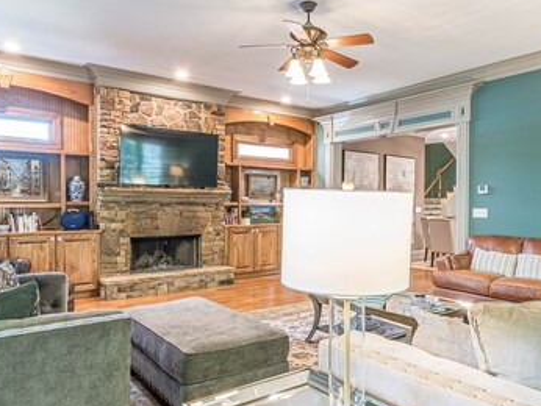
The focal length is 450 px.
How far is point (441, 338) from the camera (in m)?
1.526
